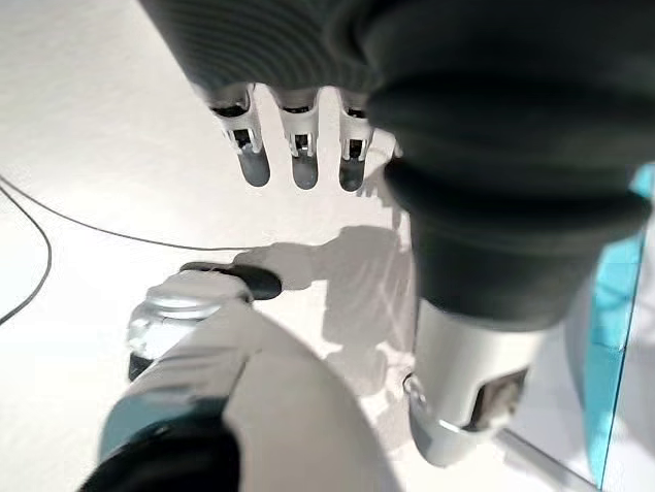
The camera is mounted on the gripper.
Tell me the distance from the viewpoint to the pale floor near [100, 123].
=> 58 centimetres
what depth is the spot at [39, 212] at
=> 55 centimetres
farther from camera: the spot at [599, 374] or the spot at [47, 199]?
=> The spot at [47, 199]
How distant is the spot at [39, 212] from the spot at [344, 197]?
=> 56 centimetres
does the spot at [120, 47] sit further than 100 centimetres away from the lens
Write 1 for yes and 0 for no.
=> 0
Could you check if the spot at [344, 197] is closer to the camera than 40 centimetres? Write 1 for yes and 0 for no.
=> 0
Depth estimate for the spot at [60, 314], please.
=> 55 centimetres
